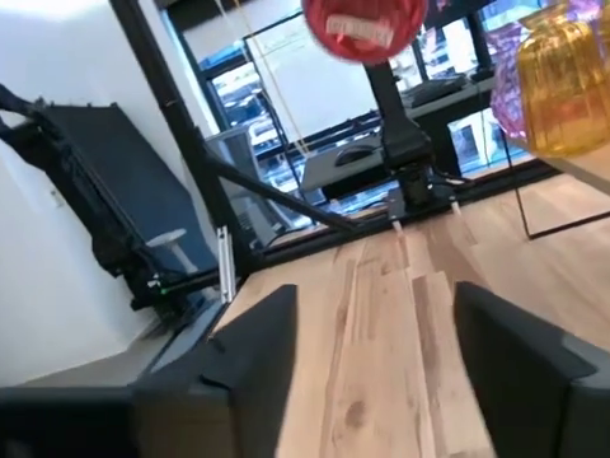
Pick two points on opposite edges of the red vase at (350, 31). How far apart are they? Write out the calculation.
Physical size ≈ 5.7 cm
Edges: (311, 31), (418, 31)
Size in pixels = 418 - 311 = 107 px
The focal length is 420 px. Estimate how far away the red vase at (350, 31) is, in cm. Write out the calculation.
Depth = focal length * physical size / size in pixels = 420 * 5.7 / 107 = 22.4 cm
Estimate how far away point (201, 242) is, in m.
2.092
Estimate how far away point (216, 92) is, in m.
3.426
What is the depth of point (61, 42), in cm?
292.1
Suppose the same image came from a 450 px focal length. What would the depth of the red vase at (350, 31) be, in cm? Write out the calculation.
Depth = focal length * physical size / size in pixels = 450 * 5.7 / 107 = 24.0 cm
